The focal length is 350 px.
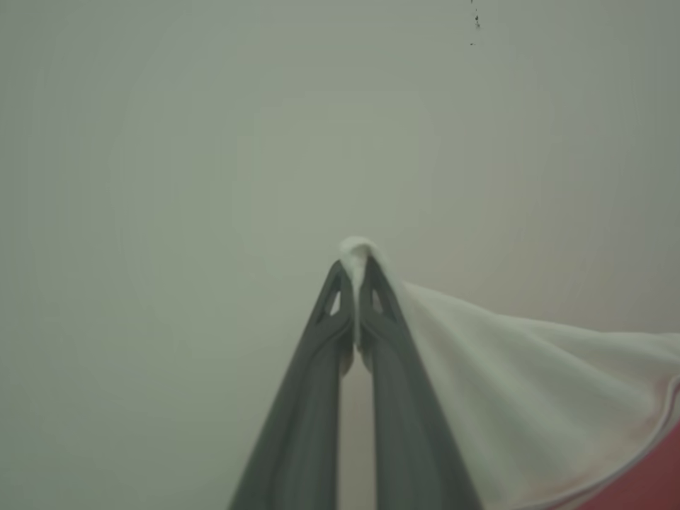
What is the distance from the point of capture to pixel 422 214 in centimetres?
26.8

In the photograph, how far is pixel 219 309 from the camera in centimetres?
28.6

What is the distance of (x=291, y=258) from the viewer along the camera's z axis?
0.901ft

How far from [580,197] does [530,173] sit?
1.84 inches

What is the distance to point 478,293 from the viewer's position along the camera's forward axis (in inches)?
10.70

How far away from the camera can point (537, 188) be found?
26.3 centimetres

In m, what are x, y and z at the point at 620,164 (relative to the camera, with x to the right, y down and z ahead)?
(0.230, -0.074, 0.258)

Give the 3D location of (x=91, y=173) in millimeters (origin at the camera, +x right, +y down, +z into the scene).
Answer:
(-238, -79, 346)

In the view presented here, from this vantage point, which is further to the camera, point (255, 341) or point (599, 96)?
point (599, 96)

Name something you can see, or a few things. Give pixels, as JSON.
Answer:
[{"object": "white sleeve", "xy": [521, 383]}]

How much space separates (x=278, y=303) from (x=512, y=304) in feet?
0.617

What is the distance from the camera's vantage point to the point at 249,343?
0.291m

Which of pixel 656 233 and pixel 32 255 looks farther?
pixel 32 255

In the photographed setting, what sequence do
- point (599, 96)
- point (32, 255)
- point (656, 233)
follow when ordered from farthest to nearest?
point (599, 96) → point (32, 255) → point (656, 233)

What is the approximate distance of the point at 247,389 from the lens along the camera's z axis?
0.309 m

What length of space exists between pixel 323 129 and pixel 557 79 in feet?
0.966

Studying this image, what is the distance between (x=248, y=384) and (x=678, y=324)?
14.77 inches

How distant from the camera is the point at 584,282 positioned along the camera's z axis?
0.878 feet
